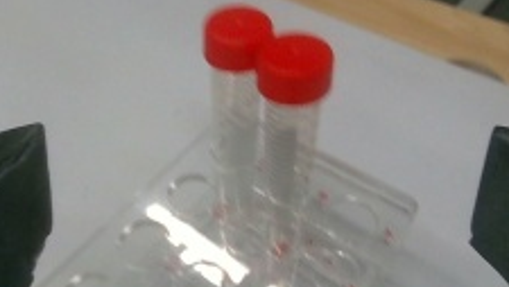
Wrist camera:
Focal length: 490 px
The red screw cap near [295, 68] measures 0.7 inches across.
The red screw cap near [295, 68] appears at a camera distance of 5.0 inches.
